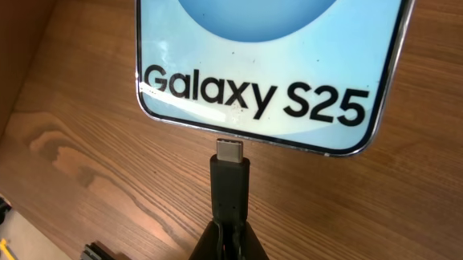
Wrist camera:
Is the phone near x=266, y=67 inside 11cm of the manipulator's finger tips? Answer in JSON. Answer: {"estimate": true}
